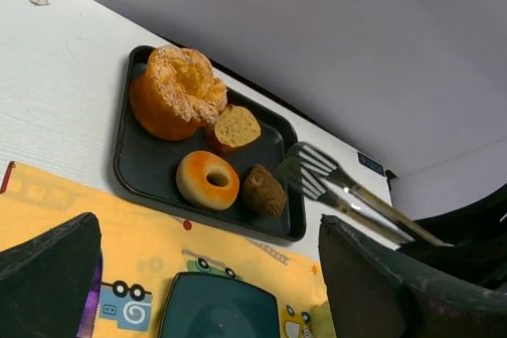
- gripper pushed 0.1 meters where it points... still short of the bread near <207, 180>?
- yes
